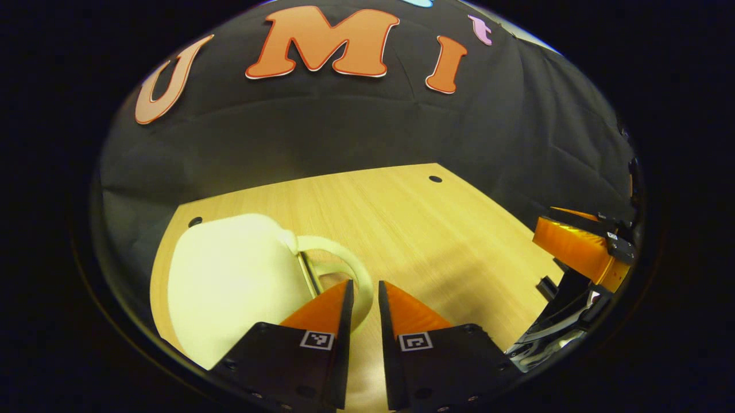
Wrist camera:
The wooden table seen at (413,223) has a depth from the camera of 0.49 metres.
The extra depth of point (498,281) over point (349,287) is 0.20 metres.
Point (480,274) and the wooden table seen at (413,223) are 0.24 metres apart.
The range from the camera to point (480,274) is 0.35 metres.
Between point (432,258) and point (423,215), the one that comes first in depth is point (432,258).
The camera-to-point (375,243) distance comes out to 0.43 metres.
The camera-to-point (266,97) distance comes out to 0.35 metres.
